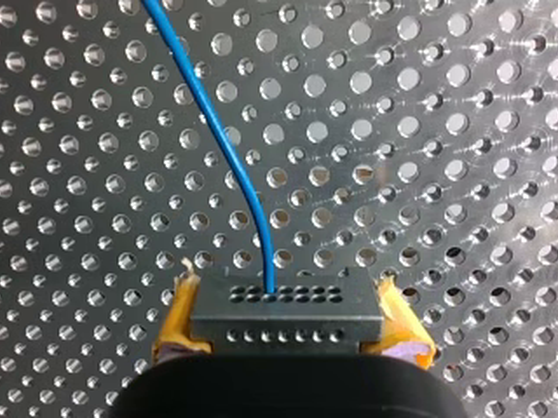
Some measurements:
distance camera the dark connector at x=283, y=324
10.8 centimeters.
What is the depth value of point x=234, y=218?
Roughly 25.7 centimeters from the viewpoint.
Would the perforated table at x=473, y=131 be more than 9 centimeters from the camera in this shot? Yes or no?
yes
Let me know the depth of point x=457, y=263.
Point x=457, y=263 sits about 24.4 centimeters away.
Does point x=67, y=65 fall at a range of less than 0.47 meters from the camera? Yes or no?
yes
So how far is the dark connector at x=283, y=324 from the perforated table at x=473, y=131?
Around 15.7 centimeters.
